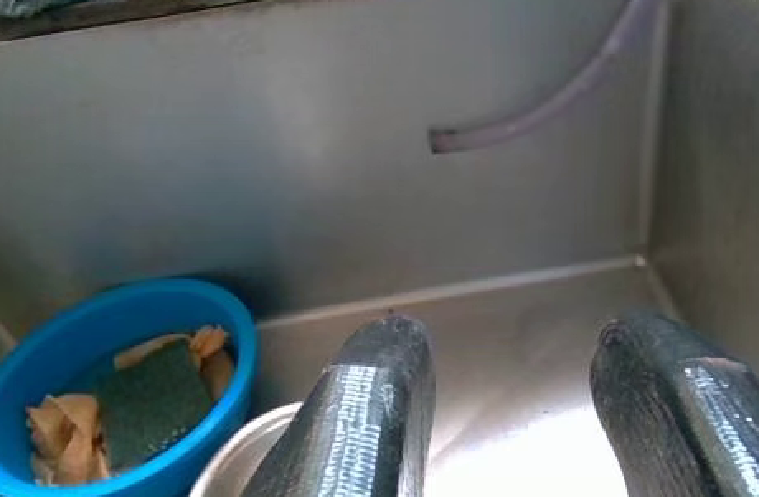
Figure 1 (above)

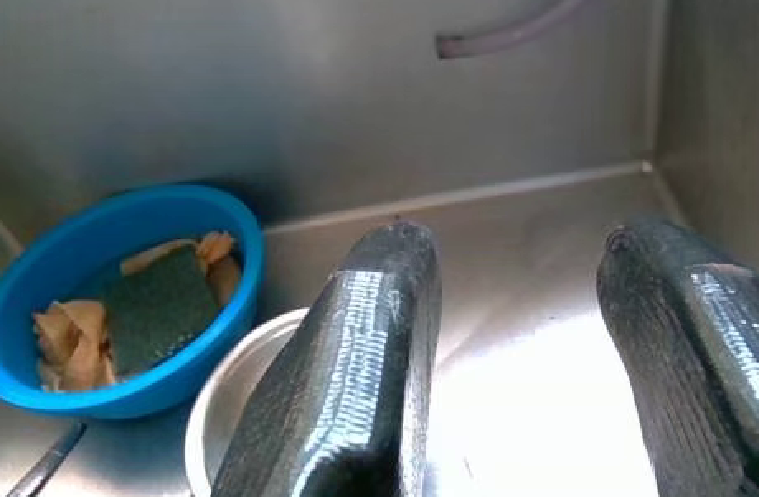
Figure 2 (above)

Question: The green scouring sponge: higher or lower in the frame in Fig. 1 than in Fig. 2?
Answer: lower

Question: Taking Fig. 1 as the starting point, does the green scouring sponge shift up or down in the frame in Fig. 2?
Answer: up

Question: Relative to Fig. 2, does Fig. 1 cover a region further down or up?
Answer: up

